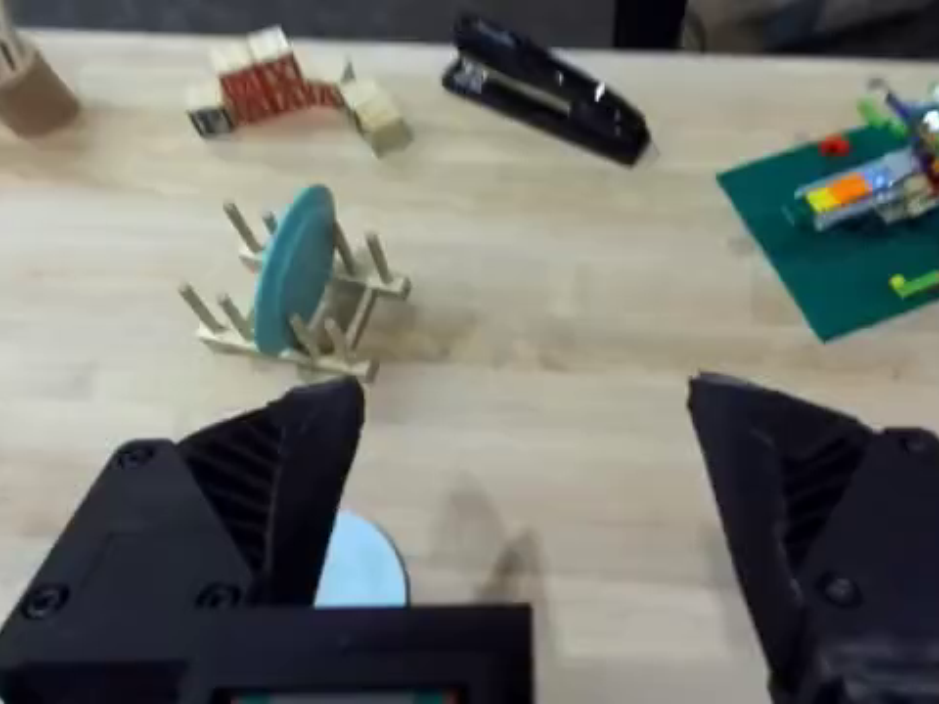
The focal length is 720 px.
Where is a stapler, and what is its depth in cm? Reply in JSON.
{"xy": [550, 88], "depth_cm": 56.2}
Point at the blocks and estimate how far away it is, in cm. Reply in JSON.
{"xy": [288, 88], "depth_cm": 58.5}
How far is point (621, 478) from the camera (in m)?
0.456
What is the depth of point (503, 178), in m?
0.569
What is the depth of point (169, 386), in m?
0.494
